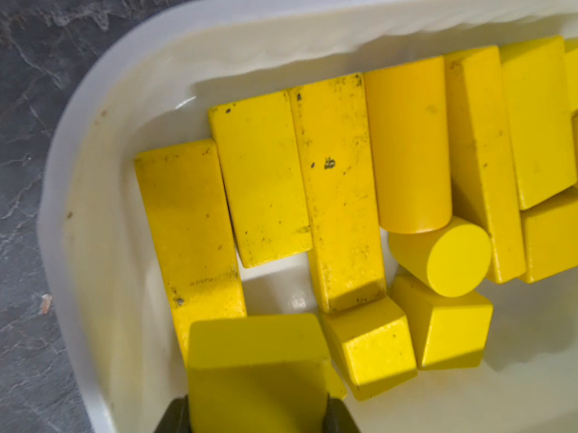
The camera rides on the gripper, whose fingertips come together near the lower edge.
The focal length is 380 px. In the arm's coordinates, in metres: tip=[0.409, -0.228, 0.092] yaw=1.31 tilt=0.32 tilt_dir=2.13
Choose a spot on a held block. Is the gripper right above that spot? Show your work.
Held block: at (256, 349)
Going straight down, the gripper lands at: (254, 422)
Offset right in the image ≈ -0.001 m
Offset up in the image ≈ 0.024 m
Image right, in the arm's axes = (cos(yaw), sin(yaw)) = (cos(1.31), sin(1.31)) = (0.258, 0.966)
Image up, in the arm's axes = (-sin(yaw), cos(yaw)) = (-0.966, 0.258)
Move = offset right · image right + offset up · image up = -0.001 · (0.258, 0.966) + 0.024 · (-0.966, 0.258) = (-0.023, 0.005) m
Target = tip + move = (0.409, -0.228) + (-0.023, 0.005) = (0.386, -0.223) m
Distance to move = √((-0.023)² + 0.005²) = 0.024 m
Lined up (within 0.02 m)? 0.024 ≥ 0.02, so no
